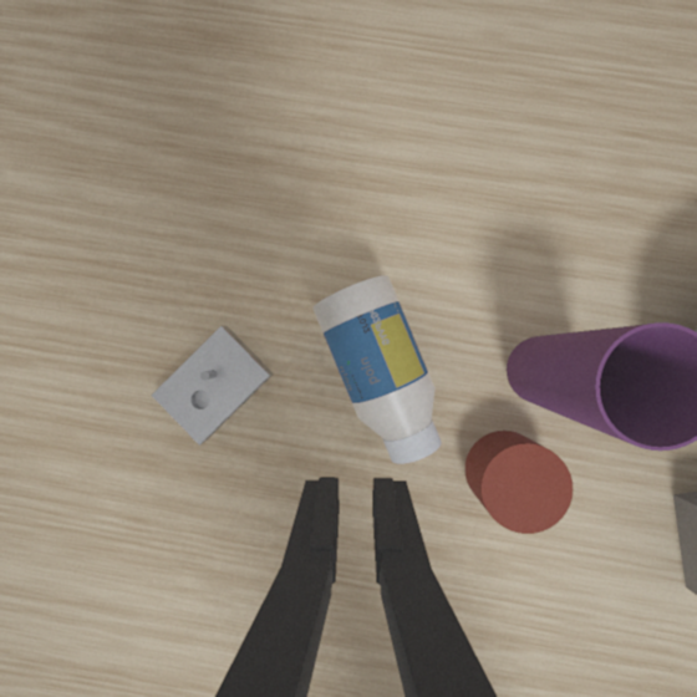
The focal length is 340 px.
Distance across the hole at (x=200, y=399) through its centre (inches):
0.5
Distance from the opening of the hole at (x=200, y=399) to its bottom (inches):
0.2
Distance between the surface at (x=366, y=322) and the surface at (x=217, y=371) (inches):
4.0
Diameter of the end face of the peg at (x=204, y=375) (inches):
0.2
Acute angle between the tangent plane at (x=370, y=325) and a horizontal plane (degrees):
5
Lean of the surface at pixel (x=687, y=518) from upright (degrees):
0
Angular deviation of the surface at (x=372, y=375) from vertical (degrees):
73
